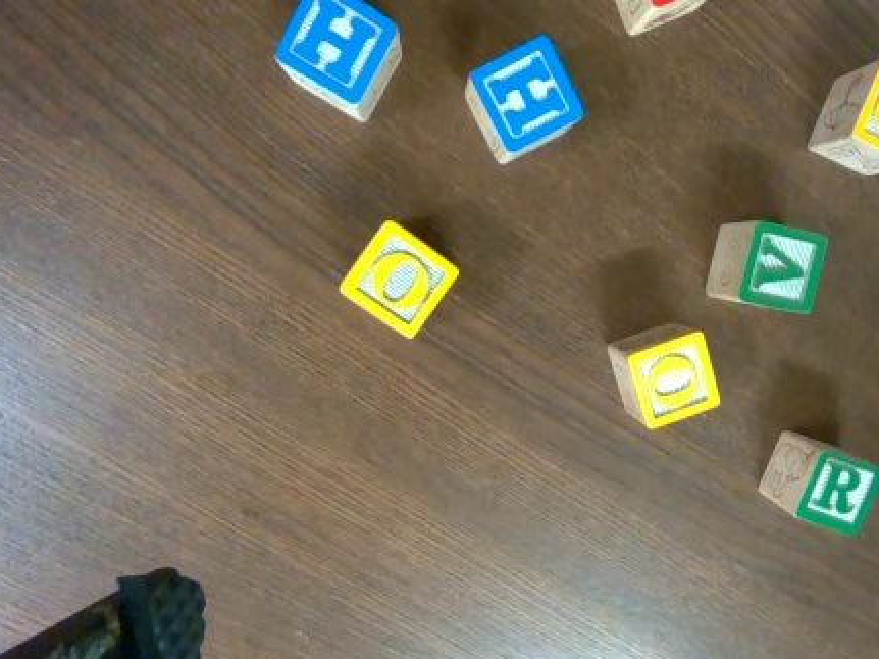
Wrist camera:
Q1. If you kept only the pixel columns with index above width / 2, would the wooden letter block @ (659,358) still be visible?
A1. yes

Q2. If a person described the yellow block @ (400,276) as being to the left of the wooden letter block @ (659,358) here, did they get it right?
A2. yes

